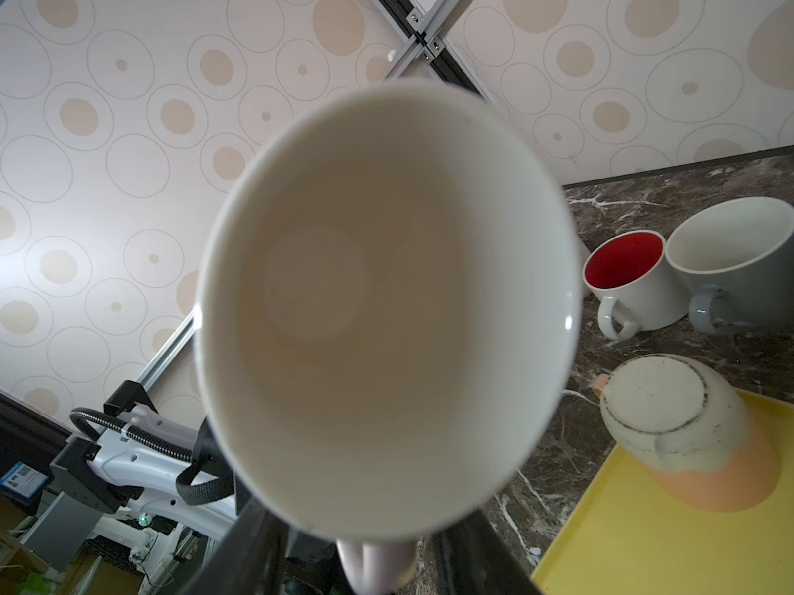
Checking the yellow tray at 633,542 against the mug at 650,298, the one nearer my gripper is the yellow tray.
